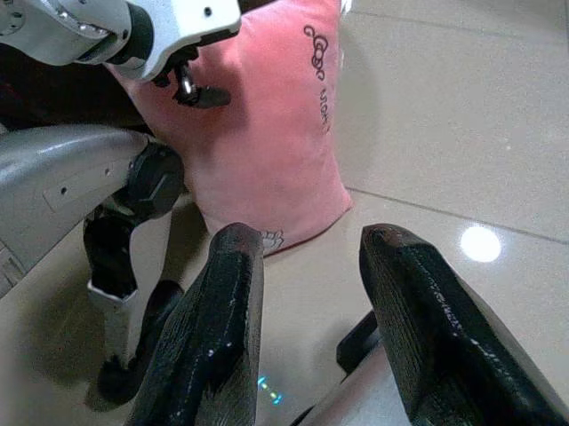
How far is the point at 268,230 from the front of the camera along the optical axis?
0.550 meters

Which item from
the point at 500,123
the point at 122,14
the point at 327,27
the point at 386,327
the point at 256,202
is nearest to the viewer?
the point at 386,327

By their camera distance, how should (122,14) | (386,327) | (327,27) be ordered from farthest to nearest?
(327,27)
(122,14)
(386,327)

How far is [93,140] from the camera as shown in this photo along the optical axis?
315 mm

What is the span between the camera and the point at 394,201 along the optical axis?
66.1 centimetres

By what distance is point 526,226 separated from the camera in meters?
0.620

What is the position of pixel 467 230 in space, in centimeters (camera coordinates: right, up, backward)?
(31.8, -3.7, -62.6)

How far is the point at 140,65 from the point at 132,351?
40.1 centimetres

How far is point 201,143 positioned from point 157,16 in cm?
17.1

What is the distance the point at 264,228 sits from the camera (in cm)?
54.4

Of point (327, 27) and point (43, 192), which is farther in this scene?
point (327, 27)

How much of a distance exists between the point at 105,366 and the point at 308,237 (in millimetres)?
364

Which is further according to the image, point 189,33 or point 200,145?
point 200,145

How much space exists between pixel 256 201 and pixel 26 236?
0.280 meters

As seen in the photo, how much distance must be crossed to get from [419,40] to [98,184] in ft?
2.656

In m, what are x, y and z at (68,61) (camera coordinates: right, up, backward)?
(-0.144, 0.100, -0.245)

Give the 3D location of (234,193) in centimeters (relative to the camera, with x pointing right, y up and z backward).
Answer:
(-6.4, 2.1, -47.8)

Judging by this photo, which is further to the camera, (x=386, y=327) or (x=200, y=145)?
(x=200, y=145)

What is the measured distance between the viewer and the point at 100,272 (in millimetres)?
425

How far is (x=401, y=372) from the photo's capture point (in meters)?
0.075

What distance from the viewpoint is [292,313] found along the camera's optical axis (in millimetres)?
572

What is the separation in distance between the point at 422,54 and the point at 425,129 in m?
0.219

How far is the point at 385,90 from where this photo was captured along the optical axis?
78.5 centimetres
